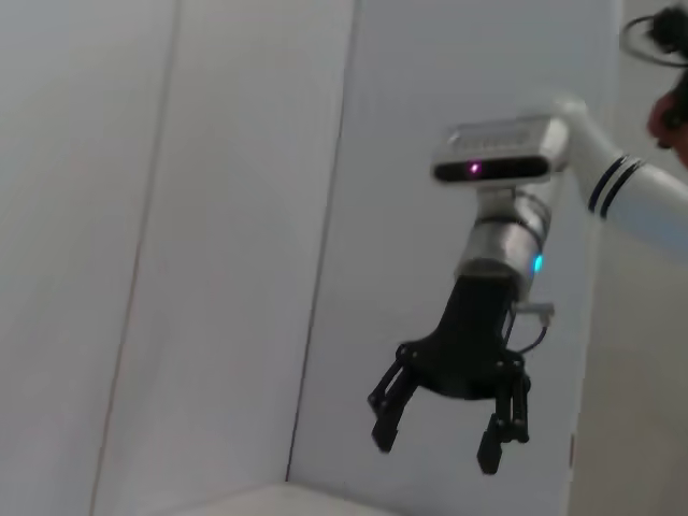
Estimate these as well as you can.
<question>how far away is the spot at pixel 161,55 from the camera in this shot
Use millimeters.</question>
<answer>655 millimetres</answer>
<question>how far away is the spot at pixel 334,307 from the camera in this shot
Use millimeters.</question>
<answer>980 millimetres</answer>
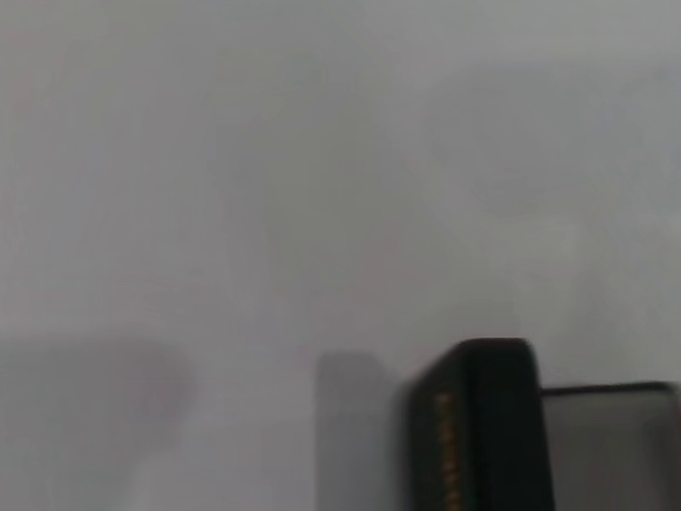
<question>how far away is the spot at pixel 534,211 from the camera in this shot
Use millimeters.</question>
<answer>302 millimetres</answer>
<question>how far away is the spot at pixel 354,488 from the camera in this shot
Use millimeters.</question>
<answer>260 millimetres</answer>
